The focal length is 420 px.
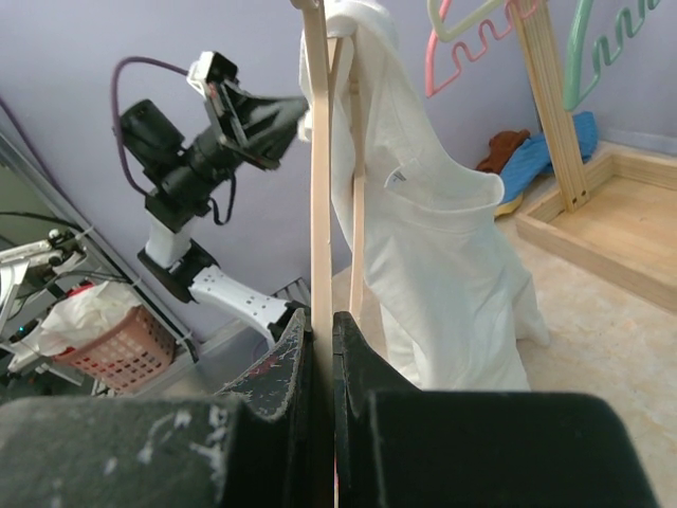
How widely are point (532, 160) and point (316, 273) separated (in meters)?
0.824

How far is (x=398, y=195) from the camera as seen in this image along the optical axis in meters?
0.244

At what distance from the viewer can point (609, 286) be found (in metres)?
0.618

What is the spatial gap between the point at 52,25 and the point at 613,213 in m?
0.979

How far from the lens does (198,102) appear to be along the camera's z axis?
765 mm

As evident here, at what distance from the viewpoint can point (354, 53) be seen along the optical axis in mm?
201

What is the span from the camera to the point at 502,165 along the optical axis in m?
0.903

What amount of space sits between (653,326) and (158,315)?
0.885 m

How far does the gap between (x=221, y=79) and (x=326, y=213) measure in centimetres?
42.2

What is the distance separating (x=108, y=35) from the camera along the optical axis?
678 millimetres

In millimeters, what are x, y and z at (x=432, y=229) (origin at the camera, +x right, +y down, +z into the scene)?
(60, -18, 263)

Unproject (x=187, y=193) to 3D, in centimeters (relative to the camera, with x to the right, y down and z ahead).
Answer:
(-18.0, -7.7, 49.4)

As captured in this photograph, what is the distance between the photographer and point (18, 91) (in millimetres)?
670

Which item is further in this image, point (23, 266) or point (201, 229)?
point (201, 229)

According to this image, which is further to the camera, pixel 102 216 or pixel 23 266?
pixel 102 216

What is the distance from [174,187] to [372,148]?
33.7 cm

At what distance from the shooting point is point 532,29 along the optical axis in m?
0.571

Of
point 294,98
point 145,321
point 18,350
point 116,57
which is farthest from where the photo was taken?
point 18,350

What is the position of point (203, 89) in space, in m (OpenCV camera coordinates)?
(-0.154, -0.192, 0.470)

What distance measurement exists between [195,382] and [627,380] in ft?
2.533

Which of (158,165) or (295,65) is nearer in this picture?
(158,165)

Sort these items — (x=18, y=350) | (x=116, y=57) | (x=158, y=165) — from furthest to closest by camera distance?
(x=18, y=350) → (x=116, y=57) → (x=158, y=165)

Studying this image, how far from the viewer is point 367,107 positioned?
216 mm
